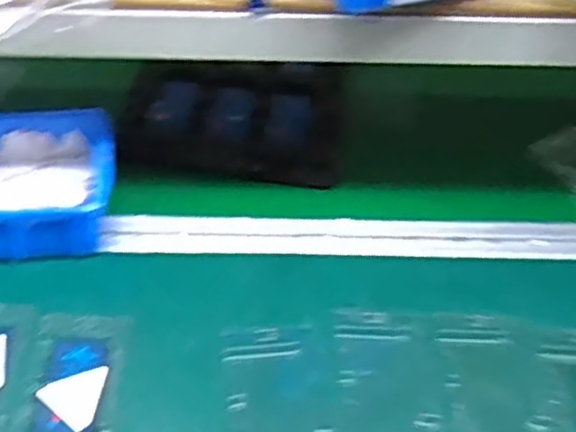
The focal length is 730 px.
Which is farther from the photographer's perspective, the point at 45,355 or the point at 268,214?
the point at 268,214

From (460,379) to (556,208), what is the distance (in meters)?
0.23

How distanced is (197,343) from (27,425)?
134 mm

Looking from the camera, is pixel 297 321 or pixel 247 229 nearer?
pixel 297 321

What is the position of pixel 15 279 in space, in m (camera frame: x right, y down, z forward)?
(-0.224, 0.053, 0.586)

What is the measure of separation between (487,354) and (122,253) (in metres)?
0.30

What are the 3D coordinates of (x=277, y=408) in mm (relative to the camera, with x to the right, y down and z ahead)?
(-8, 138, 535)

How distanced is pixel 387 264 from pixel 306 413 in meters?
0.16

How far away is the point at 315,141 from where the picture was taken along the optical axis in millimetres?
723

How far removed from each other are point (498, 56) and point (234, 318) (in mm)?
280

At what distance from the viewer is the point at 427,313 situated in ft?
1.95

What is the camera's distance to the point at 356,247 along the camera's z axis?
656 mm

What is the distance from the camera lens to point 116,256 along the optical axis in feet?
2.02

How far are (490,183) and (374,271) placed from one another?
0.22 metres

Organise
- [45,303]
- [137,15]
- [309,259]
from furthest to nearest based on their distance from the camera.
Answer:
[309,259] → [45,303] → [137,15]

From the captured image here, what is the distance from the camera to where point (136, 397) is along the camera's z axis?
1.734ft

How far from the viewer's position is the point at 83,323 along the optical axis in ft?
1.85

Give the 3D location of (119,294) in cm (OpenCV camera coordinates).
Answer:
(-13.5, 6.3, 57.9)

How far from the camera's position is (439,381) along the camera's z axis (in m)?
0.56

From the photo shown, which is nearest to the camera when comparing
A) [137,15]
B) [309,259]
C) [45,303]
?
[137,15]

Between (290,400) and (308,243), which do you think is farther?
(308,243)

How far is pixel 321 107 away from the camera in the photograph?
764mm

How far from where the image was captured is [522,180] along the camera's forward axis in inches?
30.04
